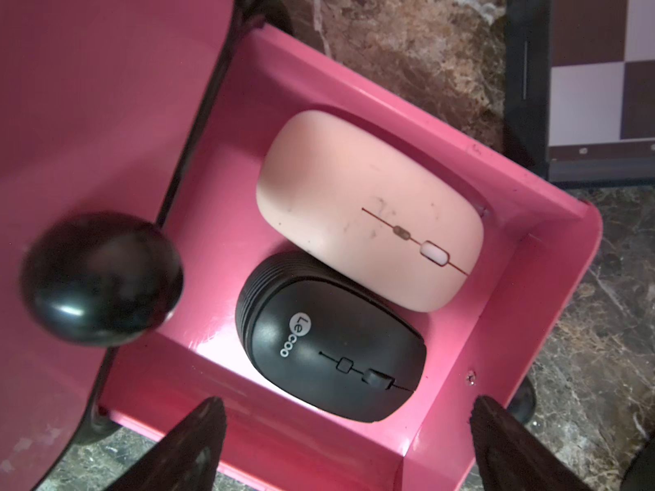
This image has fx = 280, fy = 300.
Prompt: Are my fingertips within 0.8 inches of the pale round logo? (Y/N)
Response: N

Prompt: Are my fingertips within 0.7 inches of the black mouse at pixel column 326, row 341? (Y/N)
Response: N

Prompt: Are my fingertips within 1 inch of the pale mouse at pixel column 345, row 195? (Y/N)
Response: N

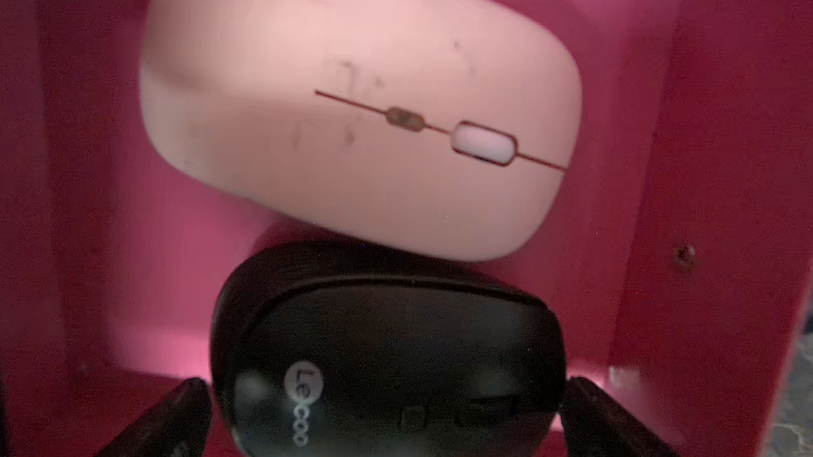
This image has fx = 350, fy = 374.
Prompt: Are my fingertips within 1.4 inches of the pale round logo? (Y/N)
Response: Y

